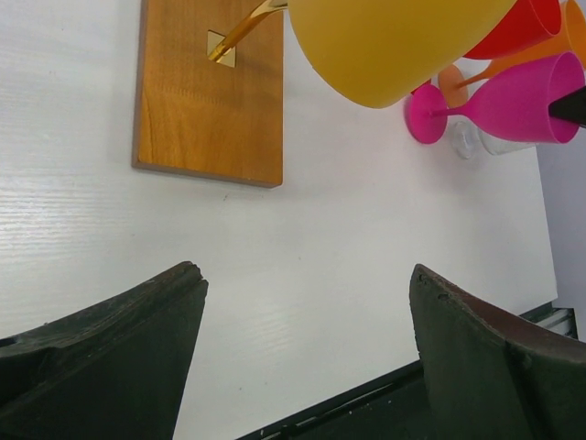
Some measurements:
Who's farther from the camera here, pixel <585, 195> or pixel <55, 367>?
pixel <585, 195>
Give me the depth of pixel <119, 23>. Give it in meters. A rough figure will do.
0.30
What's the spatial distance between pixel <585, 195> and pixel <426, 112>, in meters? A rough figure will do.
0.42
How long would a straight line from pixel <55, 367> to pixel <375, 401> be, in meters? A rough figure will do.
0.39
